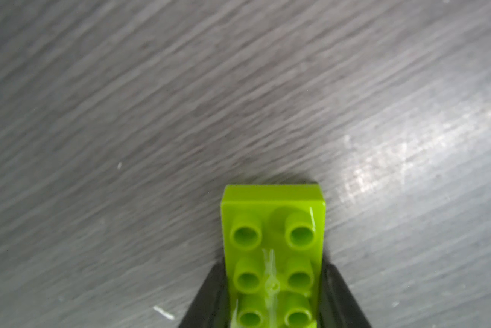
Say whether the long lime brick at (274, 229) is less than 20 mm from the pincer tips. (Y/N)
N.
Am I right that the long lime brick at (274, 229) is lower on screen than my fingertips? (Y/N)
N.
